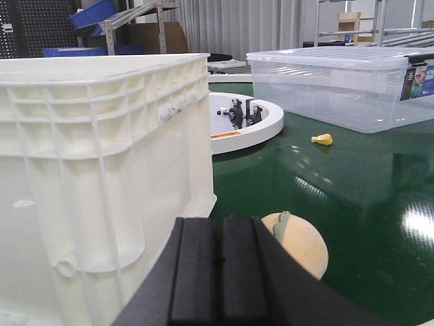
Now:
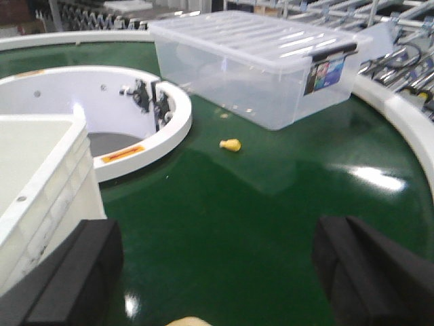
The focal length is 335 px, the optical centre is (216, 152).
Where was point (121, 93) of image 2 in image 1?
[218, 113]
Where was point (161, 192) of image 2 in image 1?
[255, 166]
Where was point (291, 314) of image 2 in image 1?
[392, 249]
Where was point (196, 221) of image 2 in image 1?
[289, 184]
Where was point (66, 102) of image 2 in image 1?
hidden
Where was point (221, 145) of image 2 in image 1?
[312, 139]
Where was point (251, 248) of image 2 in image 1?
[345, 204]
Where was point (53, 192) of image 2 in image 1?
[187, 81]
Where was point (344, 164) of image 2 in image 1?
out of view
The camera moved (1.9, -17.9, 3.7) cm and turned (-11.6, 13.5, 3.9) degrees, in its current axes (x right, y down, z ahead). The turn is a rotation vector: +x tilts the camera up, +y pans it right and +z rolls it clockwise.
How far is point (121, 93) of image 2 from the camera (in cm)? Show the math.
Same point in image 1: (218, 113)
Lens distortion: small
Without the rotation = (218, 113) rotated by (11.6, -13.5, -3.9) degrees = (130, 42)
Shift in y = 42 - 93 = -51 px
Pixels from centre = 42 - 152 = -110 px
Depth = (focal length × move down - pixels from centre × move ahead) / shift = (335 × (-17.9) - (-110) × 3.7) / (-51) = (-5996.5 - (-407)) / (-51) = -5589.5 / (-51) = 109.6 cm
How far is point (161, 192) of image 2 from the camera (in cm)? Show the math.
Same point in image 1: (255, 166)
Lens distortion: small
Without the rotation = (255, 166) rotated by (11.6, -13.5, -3.9) degrees = (174, 97)
Shift in y = 97 - 192 = -95 px
Pixels from centre = 97 - 152 = -55 px
Depth = (focal length × move down - pixels from centre × move ahead) / shift = (335 × (-17.9) - (-55) × 3.7) / (-95) = (-5996.5 - (-203.5)) / (-95) = -5793 / (-95) = 61.0 cm
